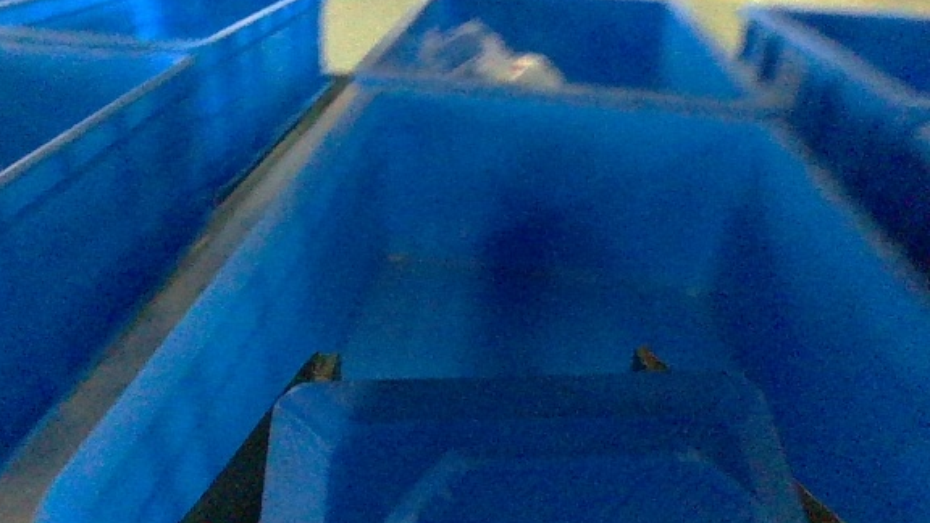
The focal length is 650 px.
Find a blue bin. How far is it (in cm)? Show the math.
Position in the image: (551, 491)
Opposite edges: (265, 491), (793, 491)
Span in the image = 793 - 265 = 528 px
Actual span ~ 5.0 cm
Distance from the camera = focal length * actual span / span in the image = 650 * 5.0 / 528 = 6.2 cm
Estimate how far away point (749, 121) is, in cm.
49.9
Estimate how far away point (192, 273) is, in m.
0.576
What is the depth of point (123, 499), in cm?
20.7
